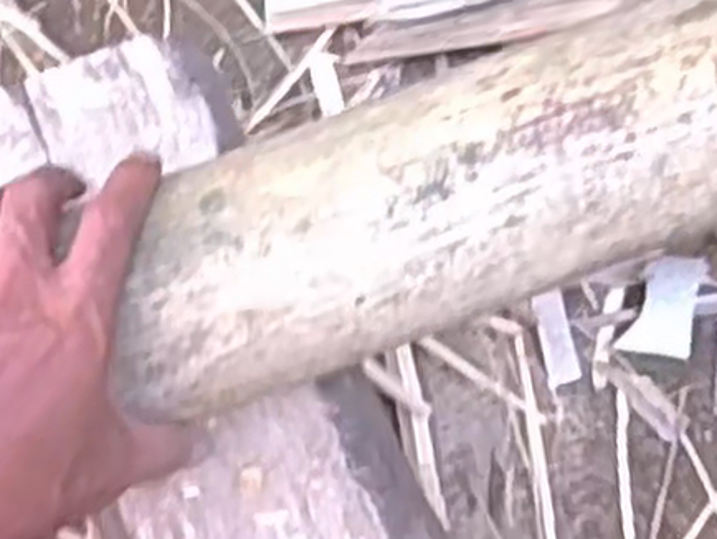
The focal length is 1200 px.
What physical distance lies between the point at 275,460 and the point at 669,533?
238 mm

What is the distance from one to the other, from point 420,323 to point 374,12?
26.5cm

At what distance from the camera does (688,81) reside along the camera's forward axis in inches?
16.94

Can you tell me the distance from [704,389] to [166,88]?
324 millimetres

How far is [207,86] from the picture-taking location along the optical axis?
1.802 ft

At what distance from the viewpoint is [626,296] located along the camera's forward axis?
2.129ft

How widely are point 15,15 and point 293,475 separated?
0.310 meters

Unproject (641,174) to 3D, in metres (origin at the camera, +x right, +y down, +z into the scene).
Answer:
(0.101, -0.034, 0.430)

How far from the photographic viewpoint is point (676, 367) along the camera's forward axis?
0.643 metres

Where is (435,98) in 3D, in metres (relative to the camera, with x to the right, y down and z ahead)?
(0.028, -0.063, 0.442)

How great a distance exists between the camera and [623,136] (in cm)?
42.7

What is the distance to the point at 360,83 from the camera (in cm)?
65.4

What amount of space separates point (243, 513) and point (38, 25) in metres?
0.312

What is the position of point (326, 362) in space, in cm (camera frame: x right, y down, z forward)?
(-1.2, 3.3, 44.2)

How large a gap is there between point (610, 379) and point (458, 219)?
249mm

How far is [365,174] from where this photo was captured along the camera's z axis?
42.8 cm

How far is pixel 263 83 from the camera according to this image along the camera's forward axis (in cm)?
66.4

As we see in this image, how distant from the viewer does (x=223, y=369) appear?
0.431 m
